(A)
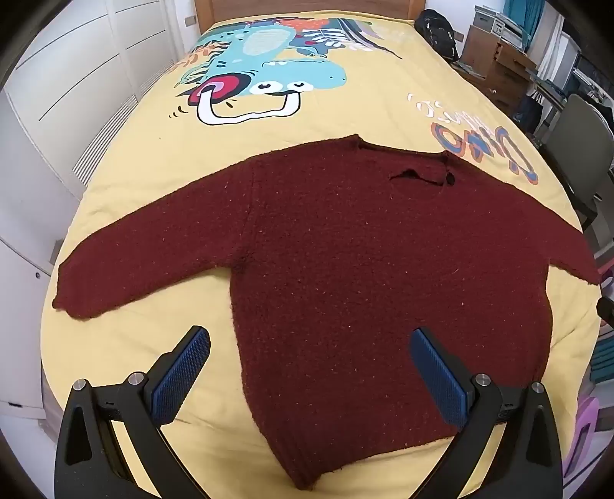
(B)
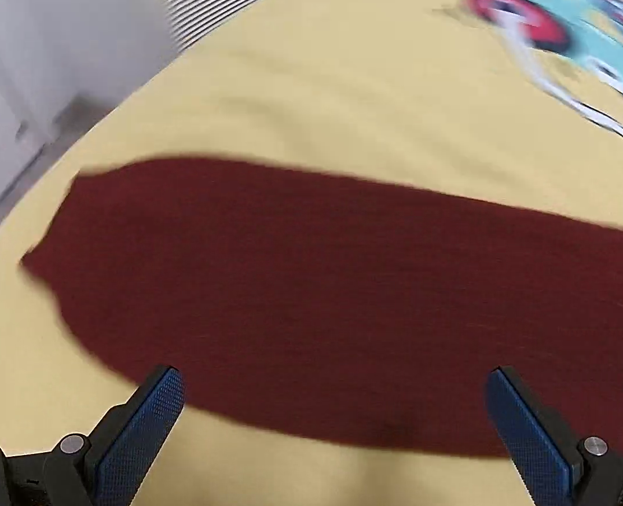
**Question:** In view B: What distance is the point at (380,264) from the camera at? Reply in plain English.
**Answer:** From the lens, the point at (380,264) is about 20.4 centimeters away.

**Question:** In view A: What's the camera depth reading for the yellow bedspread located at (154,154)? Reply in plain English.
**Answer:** Relative to the camera, the yellow bedspread located at (154,154) sits at a depth of 41.3 centimeters.

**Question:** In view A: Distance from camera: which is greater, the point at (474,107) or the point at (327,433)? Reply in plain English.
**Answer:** Of the point at (474,107) and the point at (327,433), the camera is farther from the point at (474,107).

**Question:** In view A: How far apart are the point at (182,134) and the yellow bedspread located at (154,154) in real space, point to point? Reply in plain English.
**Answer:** The distance separating the point at (182,134) and the yellow bedspread located at (154,154) is roughly 8.0 centimeters.

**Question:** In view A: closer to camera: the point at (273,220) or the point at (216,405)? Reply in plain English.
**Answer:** Comparing how far the point at (273,220) and the point at (216,405) are from the camera, the nearer is the point at (216,405).

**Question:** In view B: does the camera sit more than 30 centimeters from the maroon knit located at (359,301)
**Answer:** nope

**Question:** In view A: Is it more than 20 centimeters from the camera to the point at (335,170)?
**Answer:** yep

